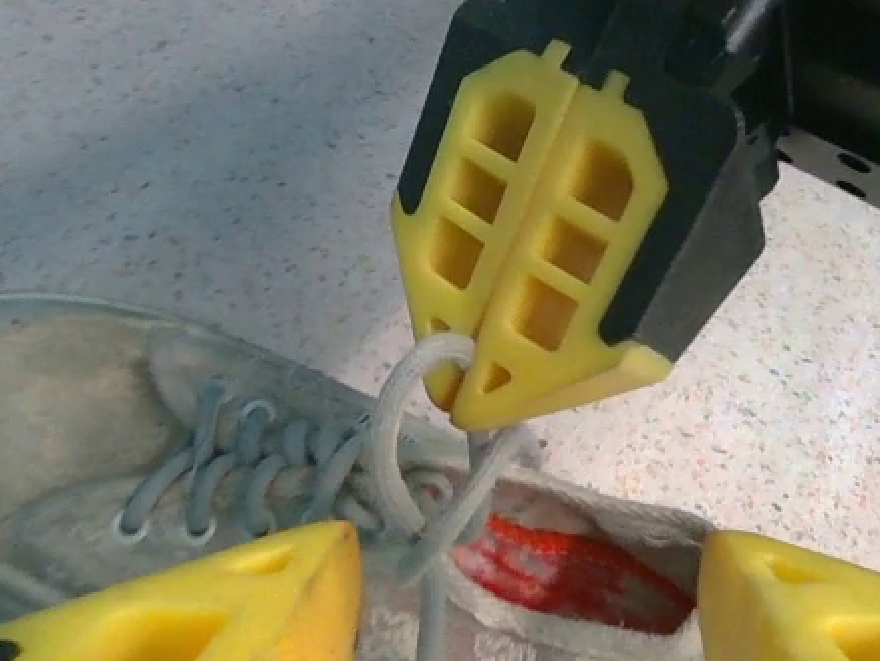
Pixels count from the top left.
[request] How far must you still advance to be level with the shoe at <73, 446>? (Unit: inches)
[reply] 3.8
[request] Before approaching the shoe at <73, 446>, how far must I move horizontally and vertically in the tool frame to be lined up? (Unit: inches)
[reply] left: 4.9; down: 2.4
